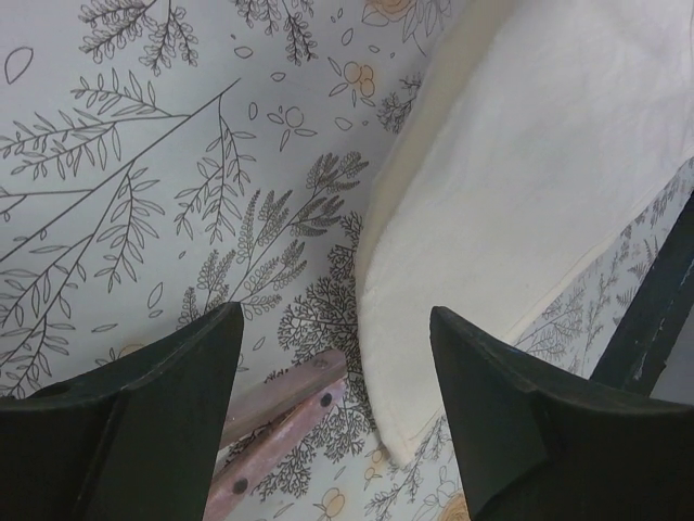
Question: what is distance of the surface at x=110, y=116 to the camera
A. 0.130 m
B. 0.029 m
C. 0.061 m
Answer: A

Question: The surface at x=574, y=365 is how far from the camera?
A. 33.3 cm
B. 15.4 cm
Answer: A

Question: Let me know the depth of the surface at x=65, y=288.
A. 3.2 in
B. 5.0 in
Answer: B

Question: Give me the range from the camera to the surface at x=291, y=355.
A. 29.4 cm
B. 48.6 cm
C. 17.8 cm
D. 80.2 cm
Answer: C

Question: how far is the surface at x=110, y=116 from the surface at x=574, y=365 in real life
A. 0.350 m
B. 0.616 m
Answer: A

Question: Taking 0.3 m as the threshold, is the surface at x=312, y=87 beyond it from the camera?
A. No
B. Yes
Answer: A

